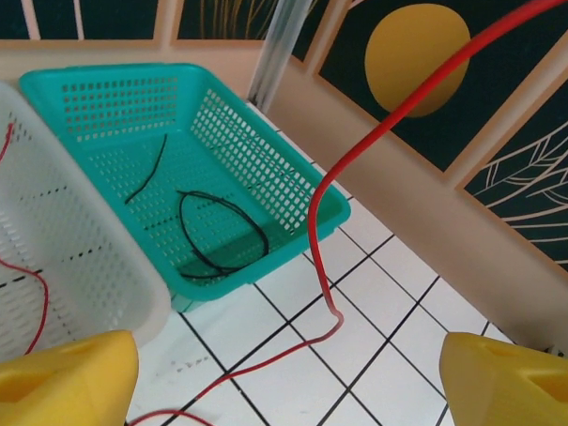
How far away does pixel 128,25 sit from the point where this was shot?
It's roughly 52.4 cm from the lens.
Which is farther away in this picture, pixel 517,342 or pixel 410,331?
The farther one is pixel 517,342.
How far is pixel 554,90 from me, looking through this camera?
That's 50.7 cm.
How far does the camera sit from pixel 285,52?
I'd estimate 75.4 cm.
